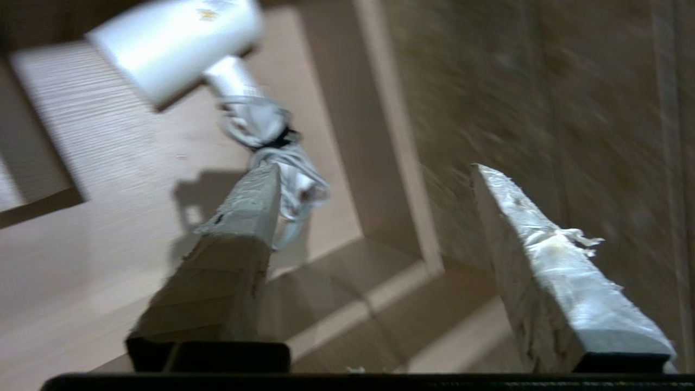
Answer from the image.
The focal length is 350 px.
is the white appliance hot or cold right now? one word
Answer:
Unknown
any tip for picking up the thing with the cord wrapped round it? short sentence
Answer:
Grip it firmly without snagging or pulling on the loose loops of cord.
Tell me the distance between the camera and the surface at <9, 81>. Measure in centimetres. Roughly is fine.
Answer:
26 cm
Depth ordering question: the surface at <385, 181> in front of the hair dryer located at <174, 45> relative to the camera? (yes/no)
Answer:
no
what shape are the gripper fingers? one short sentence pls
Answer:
They're long, flat-sided bars that look roughly rectangular.
